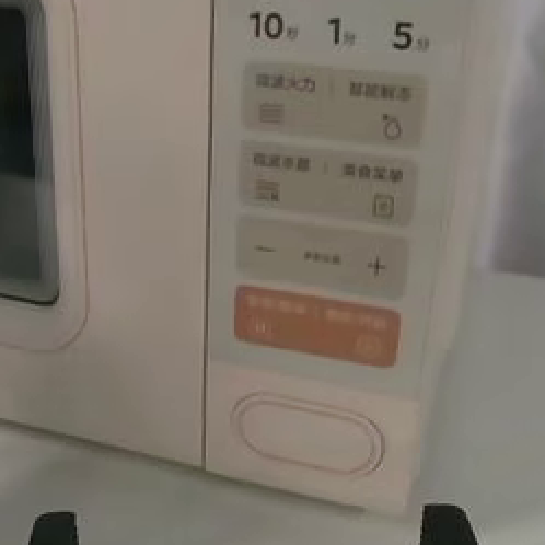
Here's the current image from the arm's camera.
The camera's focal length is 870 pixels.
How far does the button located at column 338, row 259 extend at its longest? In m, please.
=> 0.058 metres
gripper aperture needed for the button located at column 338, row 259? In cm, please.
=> 2.1 centimetres
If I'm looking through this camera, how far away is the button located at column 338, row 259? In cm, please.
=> 29.4 centimetres
